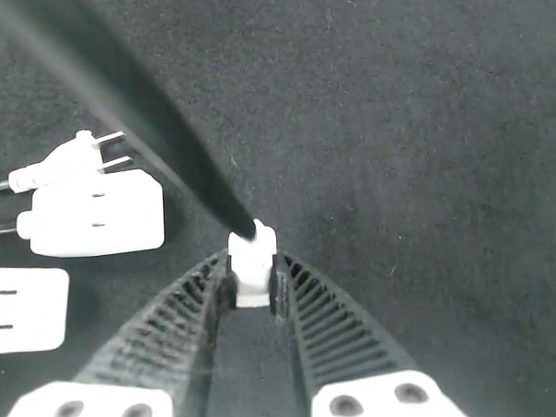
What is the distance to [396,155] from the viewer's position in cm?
19.3

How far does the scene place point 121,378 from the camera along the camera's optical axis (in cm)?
8.1

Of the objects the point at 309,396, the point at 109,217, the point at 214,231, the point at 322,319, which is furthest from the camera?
the point at 214,231

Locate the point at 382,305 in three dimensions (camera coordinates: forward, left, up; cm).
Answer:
(17.7, -4.4, -4.1)

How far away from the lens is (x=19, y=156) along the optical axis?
0.19 metres

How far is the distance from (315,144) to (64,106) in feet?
0.38

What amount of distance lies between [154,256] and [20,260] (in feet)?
0.18

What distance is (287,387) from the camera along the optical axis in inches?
6.66

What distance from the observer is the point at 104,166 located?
0.19m

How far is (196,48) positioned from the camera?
203 mm

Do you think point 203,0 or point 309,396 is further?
point 203,0

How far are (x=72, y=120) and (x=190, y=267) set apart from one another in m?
0.09

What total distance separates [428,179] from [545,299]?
0.07 m

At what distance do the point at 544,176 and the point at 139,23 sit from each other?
206 mm

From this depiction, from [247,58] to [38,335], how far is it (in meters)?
0.15

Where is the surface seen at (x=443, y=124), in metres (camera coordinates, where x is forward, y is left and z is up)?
(0.198, -0.078, 0.040)

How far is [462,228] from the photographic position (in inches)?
7.33

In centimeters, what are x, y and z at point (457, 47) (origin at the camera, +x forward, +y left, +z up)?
(20.7, -8.9, 8.0)

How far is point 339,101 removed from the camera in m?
0.20

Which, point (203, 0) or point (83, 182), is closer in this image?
point (83, 182)

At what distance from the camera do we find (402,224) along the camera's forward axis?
0.609ft

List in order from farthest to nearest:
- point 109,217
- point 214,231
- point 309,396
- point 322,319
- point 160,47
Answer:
1. point 160,47
2. point 214,231
3. point 109,217
4. point 322,319
5. point 309,396

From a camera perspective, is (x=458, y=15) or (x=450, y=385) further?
(x=458, y=15)
